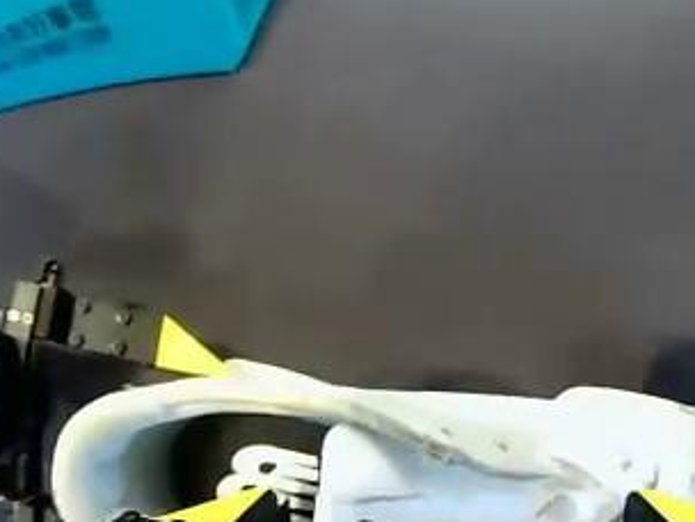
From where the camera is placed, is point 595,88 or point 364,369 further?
point 595,88

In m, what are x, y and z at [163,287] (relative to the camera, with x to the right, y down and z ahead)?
(-0.104, 0.012, 0.257)

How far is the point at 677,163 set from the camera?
239 millimetres

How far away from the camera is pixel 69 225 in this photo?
0.931 ft

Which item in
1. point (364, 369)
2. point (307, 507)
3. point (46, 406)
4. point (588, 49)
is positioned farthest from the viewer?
point (588, 49)

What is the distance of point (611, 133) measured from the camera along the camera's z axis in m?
0.250

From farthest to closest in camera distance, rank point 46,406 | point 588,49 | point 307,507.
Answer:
point 588,49 → point 46,406 → point 307,507

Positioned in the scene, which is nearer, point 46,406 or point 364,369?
point 364,369

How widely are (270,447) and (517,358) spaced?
0.122m

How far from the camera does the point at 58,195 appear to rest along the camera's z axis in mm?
295

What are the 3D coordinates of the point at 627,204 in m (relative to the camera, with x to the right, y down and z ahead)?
(0.153, -0.035, 0.234)

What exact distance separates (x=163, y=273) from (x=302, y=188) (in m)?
0.091

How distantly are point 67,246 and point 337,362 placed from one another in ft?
0.650

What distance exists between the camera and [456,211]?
24.6 cm

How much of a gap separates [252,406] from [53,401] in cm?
19.0

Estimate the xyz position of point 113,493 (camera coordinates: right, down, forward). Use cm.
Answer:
(-8.0, 6.9, 12.9)

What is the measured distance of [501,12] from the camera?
0.962 ft

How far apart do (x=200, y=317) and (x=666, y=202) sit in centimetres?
26.8

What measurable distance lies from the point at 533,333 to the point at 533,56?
0.182 meters

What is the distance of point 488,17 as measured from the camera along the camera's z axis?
0.960ft

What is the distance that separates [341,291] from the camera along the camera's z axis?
24.0 centimetres

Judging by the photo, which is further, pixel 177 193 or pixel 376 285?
pixel 177 193

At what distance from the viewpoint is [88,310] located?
18.4cm
